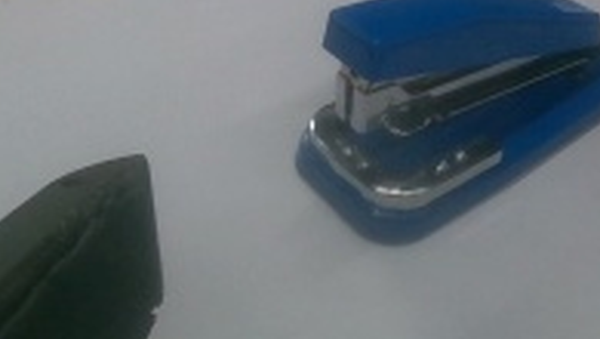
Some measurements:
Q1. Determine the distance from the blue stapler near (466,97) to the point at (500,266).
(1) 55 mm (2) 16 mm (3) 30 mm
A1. (1) 55 mm

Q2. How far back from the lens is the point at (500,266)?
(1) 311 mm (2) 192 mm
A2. (2) 192 mm

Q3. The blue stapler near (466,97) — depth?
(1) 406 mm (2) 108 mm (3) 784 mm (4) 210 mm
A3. (4) 210 mm

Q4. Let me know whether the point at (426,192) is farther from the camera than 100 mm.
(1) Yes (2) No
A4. (1) Yes

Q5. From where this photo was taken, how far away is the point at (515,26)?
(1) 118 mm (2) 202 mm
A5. (2) 202 mm

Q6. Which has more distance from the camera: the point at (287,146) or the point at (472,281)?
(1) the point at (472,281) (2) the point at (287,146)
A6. (2) the point at (287,146)

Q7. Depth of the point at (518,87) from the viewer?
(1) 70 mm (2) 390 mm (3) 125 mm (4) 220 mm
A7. (4) 220 mm

